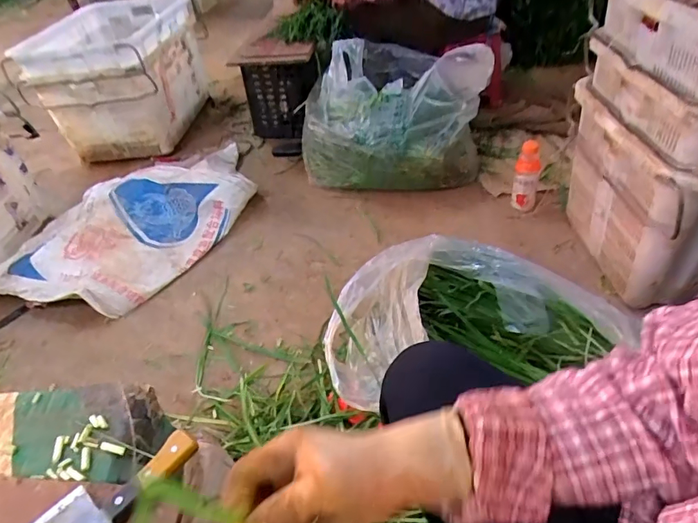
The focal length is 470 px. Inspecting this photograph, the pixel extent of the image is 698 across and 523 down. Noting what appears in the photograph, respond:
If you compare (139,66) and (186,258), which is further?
(139,66)

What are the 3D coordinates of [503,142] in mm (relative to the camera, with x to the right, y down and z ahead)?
(515, -395, 1568)

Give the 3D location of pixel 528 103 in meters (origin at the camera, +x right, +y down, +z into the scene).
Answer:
(0.588, -0.514, 1.544)

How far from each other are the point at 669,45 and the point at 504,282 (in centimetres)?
45.9

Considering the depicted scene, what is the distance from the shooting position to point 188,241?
1.328 meters

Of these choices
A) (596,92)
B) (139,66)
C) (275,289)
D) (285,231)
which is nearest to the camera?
(596,92)

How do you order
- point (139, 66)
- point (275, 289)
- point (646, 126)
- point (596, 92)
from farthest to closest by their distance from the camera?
point (139, 66) > point (275, 289) > point (596, 92) > point (646, 126)

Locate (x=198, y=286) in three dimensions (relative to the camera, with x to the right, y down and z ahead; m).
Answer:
(-0.390, 0.066, 1.218)

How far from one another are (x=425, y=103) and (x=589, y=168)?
470 millimetres

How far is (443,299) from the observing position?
870mm

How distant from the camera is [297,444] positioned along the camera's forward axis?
31.4 cm

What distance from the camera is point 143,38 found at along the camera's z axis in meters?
1.564

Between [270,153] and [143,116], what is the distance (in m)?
0.463

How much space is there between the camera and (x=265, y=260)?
1.261 metres

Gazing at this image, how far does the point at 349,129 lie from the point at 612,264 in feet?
2.538

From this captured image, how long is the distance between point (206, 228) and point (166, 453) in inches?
37.57

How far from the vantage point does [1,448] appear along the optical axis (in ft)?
1.709

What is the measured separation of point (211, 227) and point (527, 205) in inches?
34.79

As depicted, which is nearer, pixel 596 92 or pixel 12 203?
pixel 596 92

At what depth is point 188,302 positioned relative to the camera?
3.864 ft

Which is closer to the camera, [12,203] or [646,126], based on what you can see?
[646,126]

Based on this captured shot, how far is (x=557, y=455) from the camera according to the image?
0.317m

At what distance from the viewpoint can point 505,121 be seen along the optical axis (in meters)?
1.550
